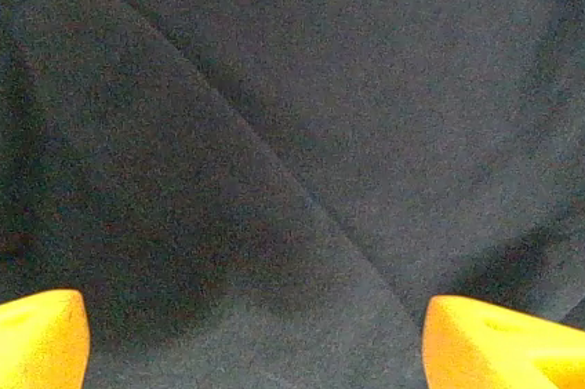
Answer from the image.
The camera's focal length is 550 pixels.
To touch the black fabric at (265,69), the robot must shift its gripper 3 millimeters right, 10 millimeters up and 98 millimeters forward.
